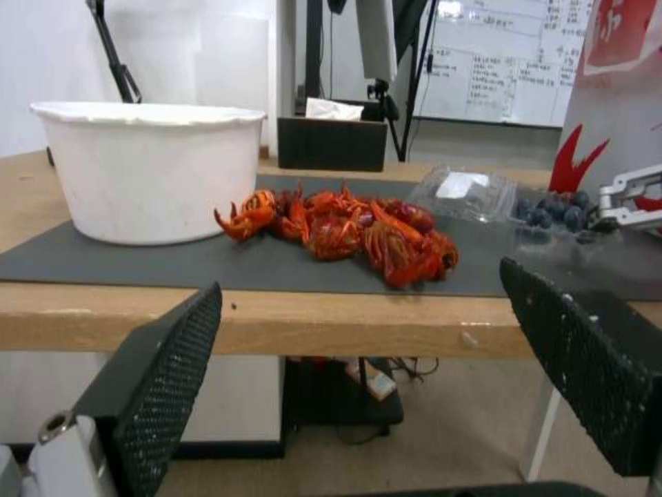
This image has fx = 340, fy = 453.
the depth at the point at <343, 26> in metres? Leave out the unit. 2.43
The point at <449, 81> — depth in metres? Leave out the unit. 2.51
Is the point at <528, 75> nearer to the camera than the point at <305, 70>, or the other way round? point at <305, 70>
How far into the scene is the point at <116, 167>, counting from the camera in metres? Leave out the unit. 0.27
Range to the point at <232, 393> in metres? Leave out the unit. 1.02
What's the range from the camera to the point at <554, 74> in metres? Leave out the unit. 2.60
